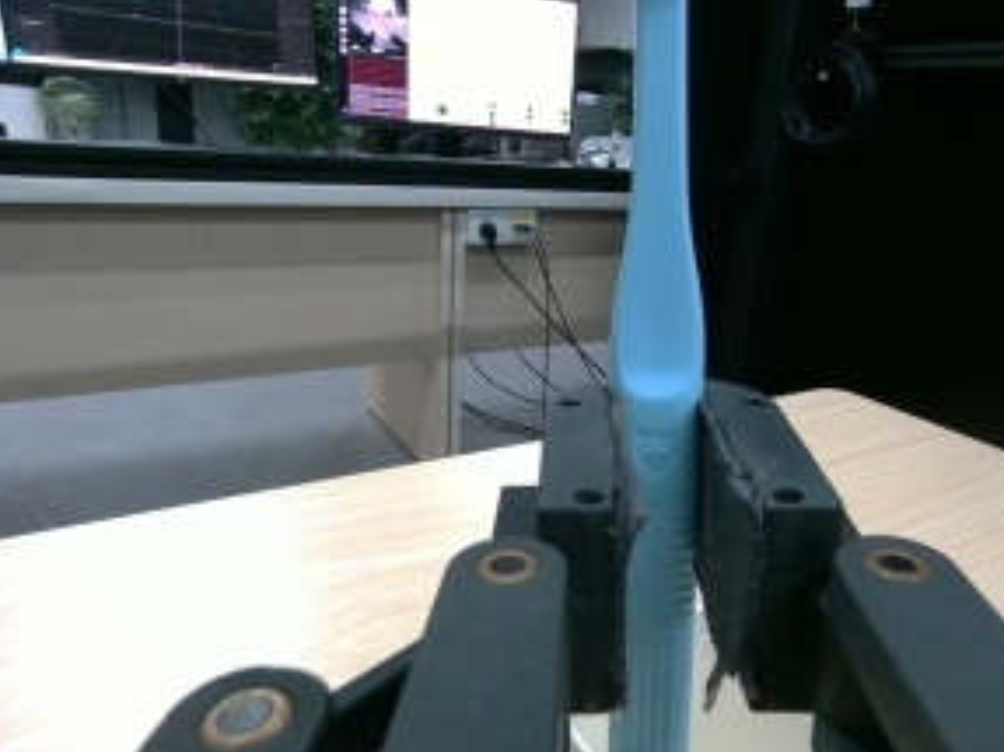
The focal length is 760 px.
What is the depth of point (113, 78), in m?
1.546
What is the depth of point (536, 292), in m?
1.621
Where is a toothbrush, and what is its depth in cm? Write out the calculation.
Location: (659, 236)
Endpoints: (613, 391), (700, 392)
Span in the image = √((700 − 613)² + (392 − 391)²) = 87 px
Actual span ≈ 1.1 cm
Depth = focal length × actual span ÷ span in the image = 760 × 1.1 ÷ 87 = 9.6 cm
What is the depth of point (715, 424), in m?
0.090
